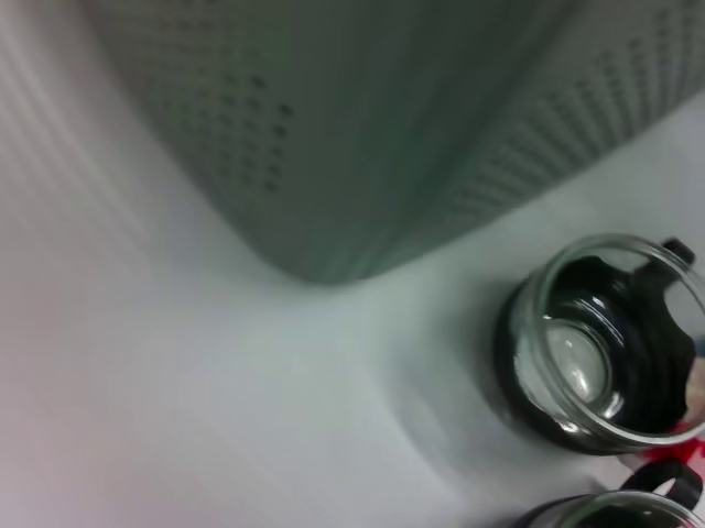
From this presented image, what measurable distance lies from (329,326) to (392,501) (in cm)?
6.6

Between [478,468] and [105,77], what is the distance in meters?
0.209

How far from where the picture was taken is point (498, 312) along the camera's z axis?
0.270 metres

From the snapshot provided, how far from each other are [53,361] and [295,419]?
84 mm

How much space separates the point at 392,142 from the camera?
0.160 meters

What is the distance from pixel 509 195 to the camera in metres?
0.247

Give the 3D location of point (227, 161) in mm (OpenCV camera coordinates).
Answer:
(-38, -35, 218)

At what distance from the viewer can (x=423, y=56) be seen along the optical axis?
132 millimetres

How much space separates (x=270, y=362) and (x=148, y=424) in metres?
0.046

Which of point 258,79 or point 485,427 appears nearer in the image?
point 258,79

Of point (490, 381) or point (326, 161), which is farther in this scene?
point (490, 381)

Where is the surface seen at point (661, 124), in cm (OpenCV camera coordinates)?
(15.2, -6.9, 32.7)

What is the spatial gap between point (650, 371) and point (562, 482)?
0.053 m

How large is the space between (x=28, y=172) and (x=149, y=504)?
0.127 meters

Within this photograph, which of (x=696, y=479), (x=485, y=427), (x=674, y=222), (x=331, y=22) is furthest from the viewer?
(x=674, y=222)

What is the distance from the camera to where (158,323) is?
0.239m

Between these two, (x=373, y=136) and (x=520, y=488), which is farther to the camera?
(x=520, y=488)

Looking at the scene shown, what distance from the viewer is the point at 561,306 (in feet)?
0.871

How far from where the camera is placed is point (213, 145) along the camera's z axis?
0.219 metres

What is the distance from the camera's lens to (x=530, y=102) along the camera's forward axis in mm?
158

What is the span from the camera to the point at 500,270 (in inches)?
10.96

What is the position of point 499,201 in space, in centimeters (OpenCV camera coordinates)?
(5.7, -2.5, 24.8)

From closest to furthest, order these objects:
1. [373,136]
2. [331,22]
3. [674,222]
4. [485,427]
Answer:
[331,22]
[373,136]
[485,427]
[674,222]
